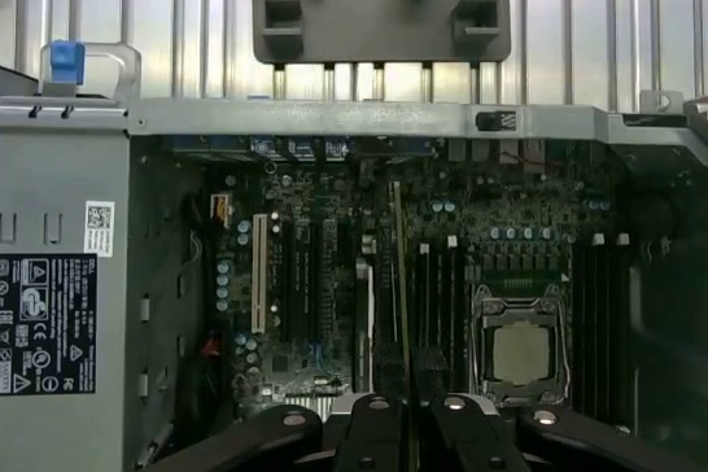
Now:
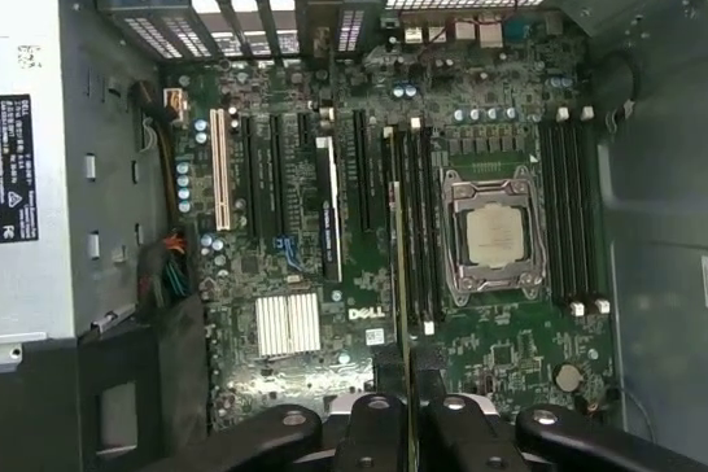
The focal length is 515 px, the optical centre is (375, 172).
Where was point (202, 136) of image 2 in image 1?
[244, 238]
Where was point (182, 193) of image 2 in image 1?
[220, 292]
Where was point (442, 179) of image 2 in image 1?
[474, 294]
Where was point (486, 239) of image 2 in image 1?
[512, 356]
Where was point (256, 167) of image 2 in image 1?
[293, 270]
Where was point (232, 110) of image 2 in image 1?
[275, 216]
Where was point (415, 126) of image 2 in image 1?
[451, 244]
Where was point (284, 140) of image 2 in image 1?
[322, 245]
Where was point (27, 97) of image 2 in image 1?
[94, 256]
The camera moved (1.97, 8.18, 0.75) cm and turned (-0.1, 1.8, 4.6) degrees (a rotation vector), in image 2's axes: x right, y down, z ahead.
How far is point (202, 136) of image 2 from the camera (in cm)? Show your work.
Same point in image 1: (244, 238)
Lens distortion: small
Without the rotation = (244, 238) rotated by (0.1, -1.8, -4.6) degrees = (232, 249)
Parallax in y = 249 - 136 = 113 px
Pixels from centre = 249 - 172 = 77 px
Depth = (focal length × move down - pixels from centre × move ahead) / parallax = (515 × 8.18 - 77 × 0.75) / 113 = (4212.7 - 57.75) / 113 = 4154.95 / 113 = 36.8 cm
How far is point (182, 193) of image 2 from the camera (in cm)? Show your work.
Same point in image 1: (220, 292)
Lens distortion: small
Without the rotation = (220, 292) rotated by (0.1, -1.8, -4.6) degrees = (213, 305)
Parallax in y = 305 - 193 = 112 px
Pixels from centre = 305 - 172 = 133 px
Depth = (focal length × move down - pixels from centre × move ahead) / parallax = (515 × 8.18 - 133 × 0.75) / 112 = (4212.7 - 99.75) / 112 = 4112.95 / 112 = 36.7 cm
